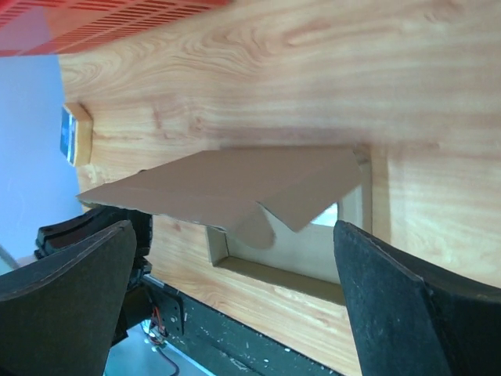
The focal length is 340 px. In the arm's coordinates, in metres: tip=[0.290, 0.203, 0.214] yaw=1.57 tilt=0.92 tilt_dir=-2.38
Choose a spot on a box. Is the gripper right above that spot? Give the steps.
Box: pixel (257, 192)
Going straight down, the gripper lands at: (384, 161)
Error right in the picture ≈ -0.026 m
Error up in the picture ≈ -0.002 m
Picture right, in the arm's axes = (cos(yaw), sin(yaw)) = (cos(1.57), sin(1.57)) = (0.001, 1.000)
Picture up, in the arm's axes = (-sin(yaw), cos(yaw)) = (-1.000, 0.001)
Move = error right · picture right + error up · picture up = -0.026 · (0.001, 1.000) + (-0.002) · (-1.000, 0.001) = (0.002, -0.026) m
New position = tip + move = (0.290, 0.203) + (0.002, -0.026) = (0.292, 0.177) m
Distance to move = √(0.002² + (-0.026)²) = 0.026 m
Lined up (within 0.02 m)? 0.026 ≥ 0.02, so no
